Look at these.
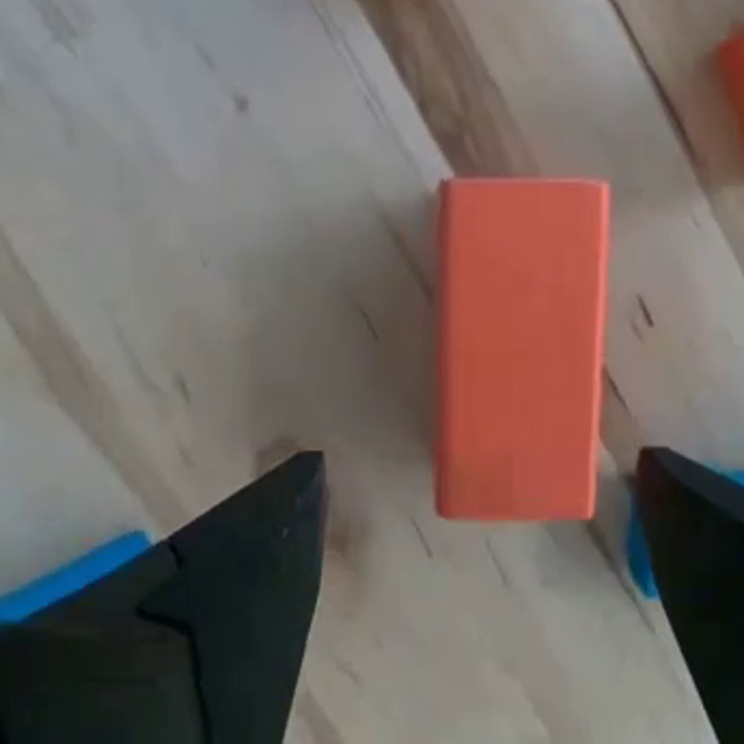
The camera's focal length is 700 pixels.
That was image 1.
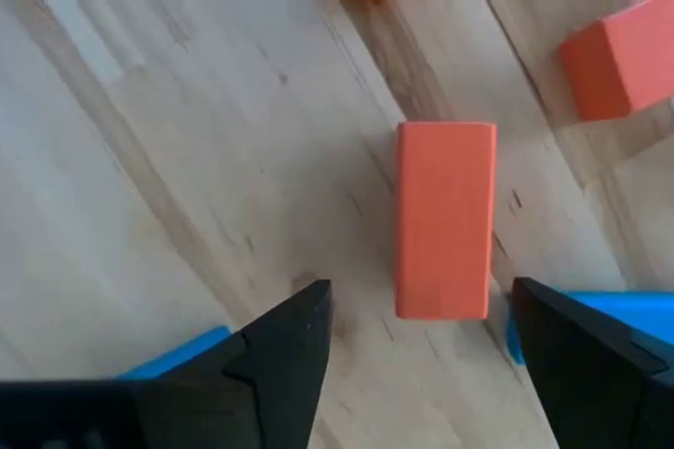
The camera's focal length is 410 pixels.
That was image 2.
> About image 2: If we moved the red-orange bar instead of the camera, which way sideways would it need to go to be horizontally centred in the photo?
left
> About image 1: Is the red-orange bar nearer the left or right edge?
right
